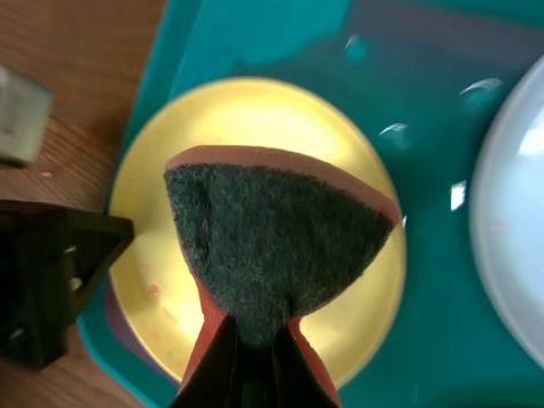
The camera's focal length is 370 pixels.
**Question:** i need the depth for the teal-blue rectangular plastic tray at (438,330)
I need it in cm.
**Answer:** ~19.3 centimeters.

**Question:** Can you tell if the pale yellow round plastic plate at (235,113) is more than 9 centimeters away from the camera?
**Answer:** Yes.

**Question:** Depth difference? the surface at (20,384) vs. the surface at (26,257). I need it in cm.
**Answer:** ~16.6 centimeters.

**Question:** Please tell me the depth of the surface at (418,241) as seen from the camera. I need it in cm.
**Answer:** ~19.6 centimeters.

